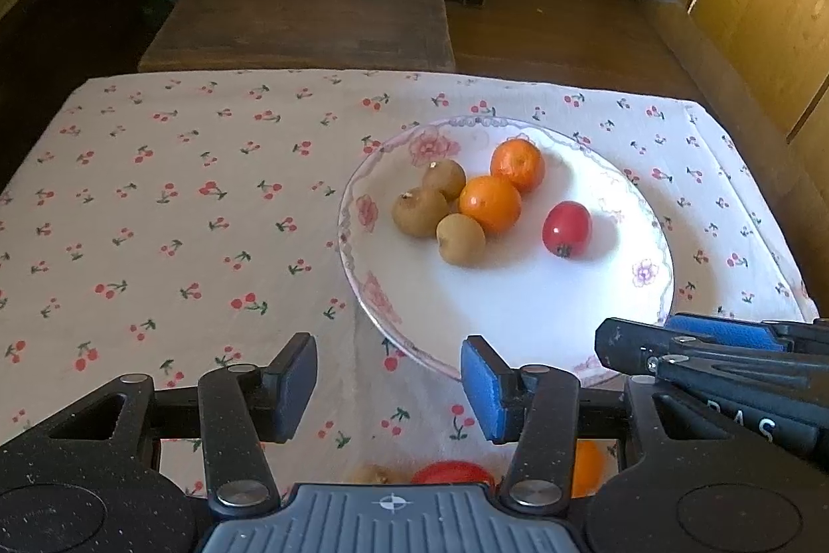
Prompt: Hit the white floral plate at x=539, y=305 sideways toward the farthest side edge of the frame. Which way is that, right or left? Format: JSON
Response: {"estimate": "left"}

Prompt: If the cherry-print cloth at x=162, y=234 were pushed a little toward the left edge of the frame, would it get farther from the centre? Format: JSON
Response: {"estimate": "yes"}

